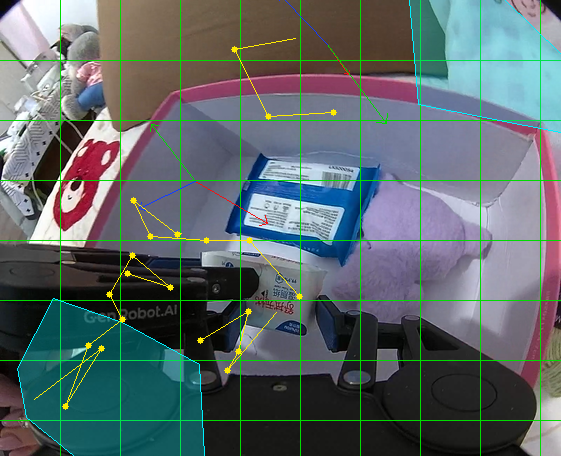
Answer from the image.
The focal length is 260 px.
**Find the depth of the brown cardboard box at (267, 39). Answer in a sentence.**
The brown cardboard box at (267, 39) sits 22.3 centimetres from the camera.

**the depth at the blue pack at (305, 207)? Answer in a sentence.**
In camera coordinates, the blue pack at (305, 207) has a depth of 20.5 centimetres.

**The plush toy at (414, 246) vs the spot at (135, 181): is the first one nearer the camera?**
Yes.

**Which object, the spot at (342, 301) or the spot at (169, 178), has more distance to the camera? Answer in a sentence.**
As for the spot at (342, 301) and the spot at (169, 178), the farther away is the spot at (169, 178).

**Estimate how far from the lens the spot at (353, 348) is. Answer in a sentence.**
The photo places the spot at (353, 348) at a depth of 7.2 centimetres.

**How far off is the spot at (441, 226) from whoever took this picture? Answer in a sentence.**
The camera is separated from the spot at (441, 226) by 15.0 centimetres.

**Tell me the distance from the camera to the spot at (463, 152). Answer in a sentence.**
Looking through the camera, the spot at (463, 152) is about 13.3 centimetres away.

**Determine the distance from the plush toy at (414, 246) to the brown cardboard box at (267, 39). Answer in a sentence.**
The estimated distance from the brown cardboard box at (267, 39) to the plush toy at (414, 246) is 25.8 centimetres.

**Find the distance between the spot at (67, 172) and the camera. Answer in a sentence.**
The spot at (67, 172) sits 46.5 centimetres from the camera.

